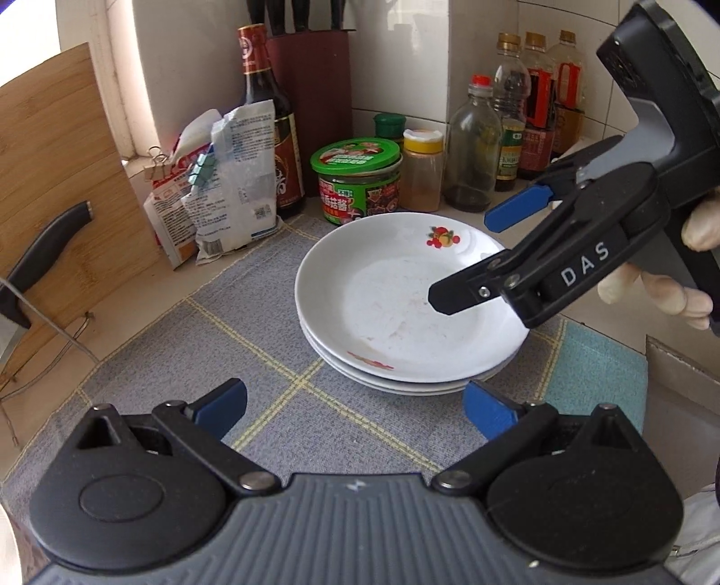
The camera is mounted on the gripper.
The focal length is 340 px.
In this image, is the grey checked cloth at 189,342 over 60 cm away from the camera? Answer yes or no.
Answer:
no
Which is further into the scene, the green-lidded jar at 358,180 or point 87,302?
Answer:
the green-lidded jar at 358,180
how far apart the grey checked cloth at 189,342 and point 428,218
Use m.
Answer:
0.244 m
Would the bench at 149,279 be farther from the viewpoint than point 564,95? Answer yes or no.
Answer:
no
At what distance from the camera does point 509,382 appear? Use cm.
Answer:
22.7 cm
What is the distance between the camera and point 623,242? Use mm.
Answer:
87 mm
